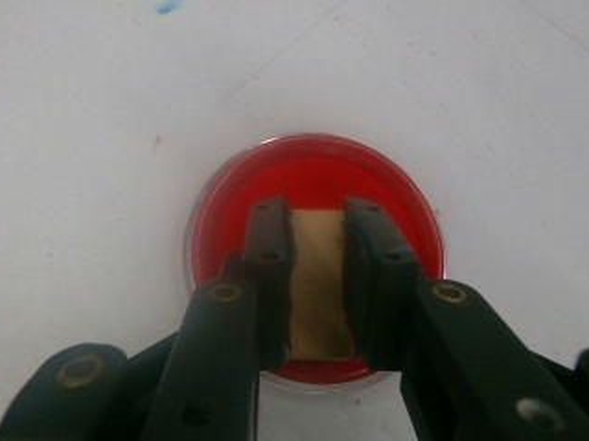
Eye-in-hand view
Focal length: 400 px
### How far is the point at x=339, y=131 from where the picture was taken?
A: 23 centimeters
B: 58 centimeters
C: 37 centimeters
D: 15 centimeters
D

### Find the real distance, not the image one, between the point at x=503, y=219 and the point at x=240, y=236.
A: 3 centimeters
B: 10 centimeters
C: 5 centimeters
B

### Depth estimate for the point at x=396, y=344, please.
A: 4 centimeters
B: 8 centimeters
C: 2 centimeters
B

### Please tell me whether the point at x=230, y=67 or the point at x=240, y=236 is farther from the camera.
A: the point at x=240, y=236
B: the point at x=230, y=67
B

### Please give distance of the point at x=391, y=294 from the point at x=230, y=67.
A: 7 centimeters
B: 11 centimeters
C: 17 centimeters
B

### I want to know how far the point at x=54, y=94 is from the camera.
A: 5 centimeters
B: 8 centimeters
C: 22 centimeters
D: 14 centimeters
D

